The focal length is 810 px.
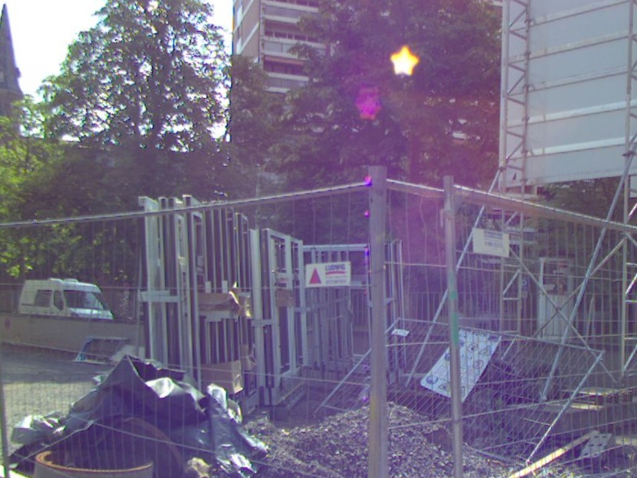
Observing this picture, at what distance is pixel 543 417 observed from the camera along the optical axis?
8999 mm

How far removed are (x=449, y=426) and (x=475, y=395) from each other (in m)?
0.69

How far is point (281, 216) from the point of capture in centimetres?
4582

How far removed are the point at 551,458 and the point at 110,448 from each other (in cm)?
441

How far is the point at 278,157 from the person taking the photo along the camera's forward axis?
20628 mm

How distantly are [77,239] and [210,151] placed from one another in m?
22.6

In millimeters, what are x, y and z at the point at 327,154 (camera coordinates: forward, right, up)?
(20052, 263, 1959)

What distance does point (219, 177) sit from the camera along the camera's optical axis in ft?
91.3

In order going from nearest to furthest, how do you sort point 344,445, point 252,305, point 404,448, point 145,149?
point 344,445 < point 404,448 < point 252,305 < point 145,149

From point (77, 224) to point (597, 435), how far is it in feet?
20.4

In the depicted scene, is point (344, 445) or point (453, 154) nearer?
point (344, 445)

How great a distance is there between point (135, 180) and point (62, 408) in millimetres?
21795

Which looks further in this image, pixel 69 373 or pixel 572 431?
pixel 69 373

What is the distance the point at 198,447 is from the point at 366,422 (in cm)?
178

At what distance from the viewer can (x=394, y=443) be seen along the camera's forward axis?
23.4 ft

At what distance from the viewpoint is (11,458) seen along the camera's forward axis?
17.8 ft

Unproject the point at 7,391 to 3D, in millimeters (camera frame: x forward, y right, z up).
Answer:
(14044, -5317, -2535)

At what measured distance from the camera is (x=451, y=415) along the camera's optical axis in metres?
9.72

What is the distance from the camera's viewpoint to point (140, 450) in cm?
573

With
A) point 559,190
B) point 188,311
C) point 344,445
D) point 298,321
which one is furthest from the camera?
point 559,190

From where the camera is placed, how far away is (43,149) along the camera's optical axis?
31.7 m

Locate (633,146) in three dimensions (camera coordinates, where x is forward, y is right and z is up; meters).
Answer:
(10.99, 4.29, 1.21)

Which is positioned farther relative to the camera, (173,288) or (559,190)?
(559,190)
